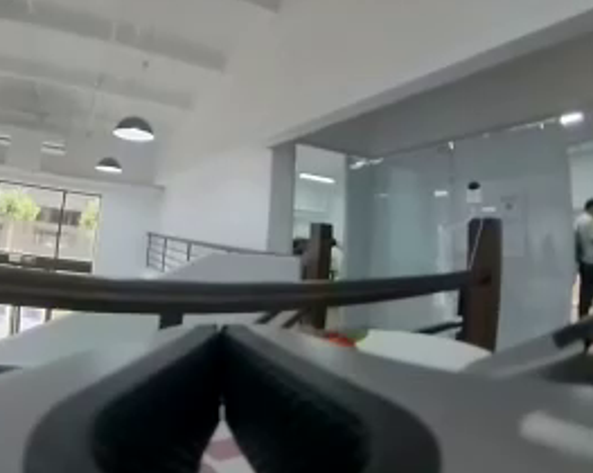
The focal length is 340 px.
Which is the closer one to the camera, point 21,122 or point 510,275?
point 510,275

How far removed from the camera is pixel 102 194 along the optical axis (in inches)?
199.50

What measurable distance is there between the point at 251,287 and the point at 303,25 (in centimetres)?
296.2

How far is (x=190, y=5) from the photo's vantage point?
118.28 inches

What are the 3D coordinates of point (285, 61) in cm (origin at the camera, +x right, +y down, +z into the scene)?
(-5.6, -175.8, 317.3)

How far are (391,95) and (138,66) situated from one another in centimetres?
347.4

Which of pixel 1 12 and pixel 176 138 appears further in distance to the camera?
pixel 176 138

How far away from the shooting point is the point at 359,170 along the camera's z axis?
4.918 metres

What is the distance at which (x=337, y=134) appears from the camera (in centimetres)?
386.8

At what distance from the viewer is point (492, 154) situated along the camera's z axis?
11.767 ft

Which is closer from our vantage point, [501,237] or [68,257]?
[501,237]

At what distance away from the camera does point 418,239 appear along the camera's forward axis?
14.343 ft

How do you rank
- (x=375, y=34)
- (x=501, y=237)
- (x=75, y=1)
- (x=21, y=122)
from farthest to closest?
(x=21, y=122), (x=75, y=1), (x=375, y=34), (x=501, y=237)

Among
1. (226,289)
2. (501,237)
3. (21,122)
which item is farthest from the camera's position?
(21,122)

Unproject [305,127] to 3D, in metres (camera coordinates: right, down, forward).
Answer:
(0.107, -0.998, 3.065)

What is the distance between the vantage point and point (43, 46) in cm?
308.4

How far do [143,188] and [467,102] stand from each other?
4.978 meters

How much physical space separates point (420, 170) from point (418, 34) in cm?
250.7

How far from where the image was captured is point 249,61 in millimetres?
3743

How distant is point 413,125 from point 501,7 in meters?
2.172

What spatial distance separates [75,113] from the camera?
4.533m

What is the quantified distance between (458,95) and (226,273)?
8.488 ft

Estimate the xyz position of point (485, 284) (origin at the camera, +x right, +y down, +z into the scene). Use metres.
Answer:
(0.969, 0.270, 1.754)
